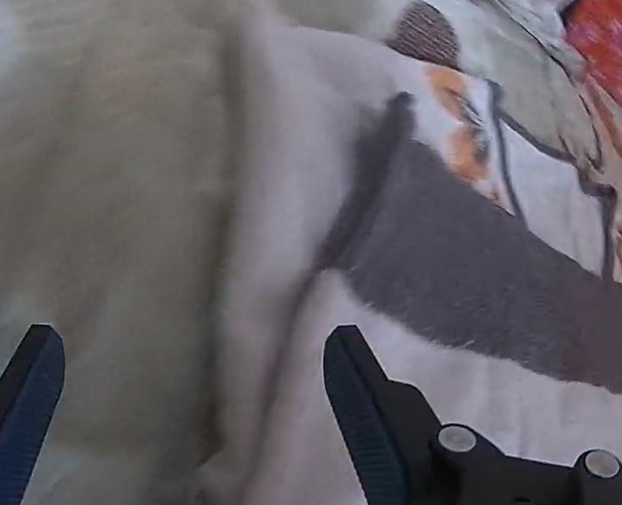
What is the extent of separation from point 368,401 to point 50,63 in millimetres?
123

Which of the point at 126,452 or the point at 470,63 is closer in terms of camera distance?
the point at 126,452

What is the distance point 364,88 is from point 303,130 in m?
0.05

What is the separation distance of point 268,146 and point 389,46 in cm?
12.3

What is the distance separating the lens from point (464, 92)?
0.27 meters

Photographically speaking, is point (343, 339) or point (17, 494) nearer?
point (17, 494)

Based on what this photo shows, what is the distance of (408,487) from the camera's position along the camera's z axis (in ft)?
0.25

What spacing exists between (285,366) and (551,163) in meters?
0.26

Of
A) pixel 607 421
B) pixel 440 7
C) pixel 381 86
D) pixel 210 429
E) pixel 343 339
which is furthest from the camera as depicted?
pixel 440 7

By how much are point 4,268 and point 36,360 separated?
0.116 feet

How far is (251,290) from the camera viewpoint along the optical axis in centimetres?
15.3

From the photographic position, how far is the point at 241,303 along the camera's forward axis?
0.15 m

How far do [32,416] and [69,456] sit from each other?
3.5 cm

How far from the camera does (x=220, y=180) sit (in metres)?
0.17

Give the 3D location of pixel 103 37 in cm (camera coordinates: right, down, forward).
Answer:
(-6.4, -6.9, 14.7)

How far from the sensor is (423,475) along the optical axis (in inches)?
3.13

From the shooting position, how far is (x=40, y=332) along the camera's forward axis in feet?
0.33

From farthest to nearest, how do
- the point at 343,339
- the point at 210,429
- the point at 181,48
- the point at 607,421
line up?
the point at 607,421 → the point at 181,48 → the point at 210,429 → the point at 343,339

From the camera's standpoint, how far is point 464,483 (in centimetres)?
7.3

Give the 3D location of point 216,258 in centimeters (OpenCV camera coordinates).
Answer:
(-2.9, 0.2, 16.0)

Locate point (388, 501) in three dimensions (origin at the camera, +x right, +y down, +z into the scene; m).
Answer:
(0.015, 0.042, 0.082)

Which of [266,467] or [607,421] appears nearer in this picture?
[266,467]

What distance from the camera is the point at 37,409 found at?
89 millimetres
